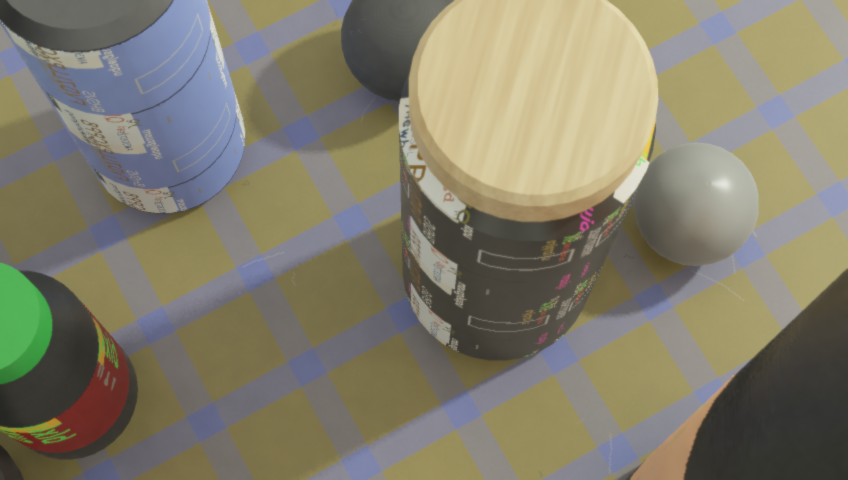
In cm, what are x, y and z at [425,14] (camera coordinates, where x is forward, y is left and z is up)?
(44.6, 0.0, 7.2)

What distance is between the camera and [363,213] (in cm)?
46.9

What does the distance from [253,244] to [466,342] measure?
0.274 ft

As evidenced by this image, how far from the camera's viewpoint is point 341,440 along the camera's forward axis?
1.463 ft

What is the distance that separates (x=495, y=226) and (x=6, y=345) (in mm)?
129

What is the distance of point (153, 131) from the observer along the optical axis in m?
0.399

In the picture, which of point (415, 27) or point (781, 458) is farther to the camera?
point (415, 27)

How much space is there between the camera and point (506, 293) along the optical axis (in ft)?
1.215

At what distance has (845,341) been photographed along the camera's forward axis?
0.208 meters

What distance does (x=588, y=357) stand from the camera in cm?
45.5

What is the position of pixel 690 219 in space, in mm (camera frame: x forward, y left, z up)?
(431, -83, 6)

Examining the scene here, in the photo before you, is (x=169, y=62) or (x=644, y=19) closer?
(x=169, y=62)

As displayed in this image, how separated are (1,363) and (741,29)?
280 mm

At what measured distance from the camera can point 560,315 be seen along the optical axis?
0.411 meters

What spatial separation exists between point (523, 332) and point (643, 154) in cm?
9.8

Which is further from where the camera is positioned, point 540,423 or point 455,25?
point 540,423

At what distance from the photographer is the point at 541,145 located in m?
0.312
